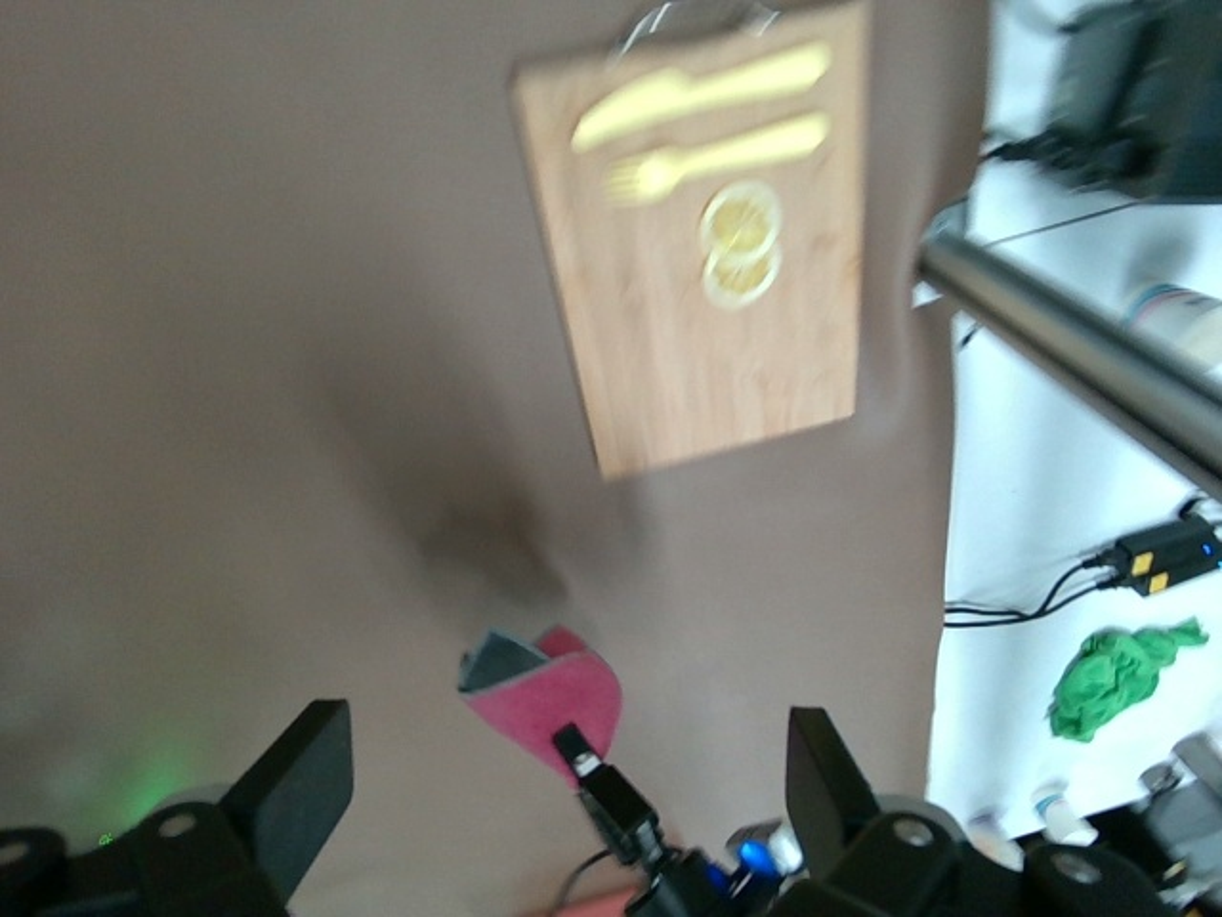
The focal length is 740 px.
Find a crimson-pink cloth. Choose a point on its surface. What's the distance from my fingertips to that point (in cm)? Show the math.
Where the fingertips would meet: pixel (570, 746), depth ≈ 16.4 cm
Crimson-pink cloth: pixel (531, 705), depth ≈ 54.8 cm
Ahead = object depth - fingertip depth = 54.8 - 16.4 = 38.4 cm
Right of the fingertips ≈ -5.3 cm
Down from the fingertips ≈ 11.5 cm
Distance = √(ahead² + right² + down²) = √(38.4² + (-5.3)² + 11.5²) = 40.4 cm
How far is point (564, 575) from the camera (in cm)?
74.1
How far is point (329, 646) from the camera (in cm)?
73.1
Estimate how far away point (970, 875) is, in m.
0.10
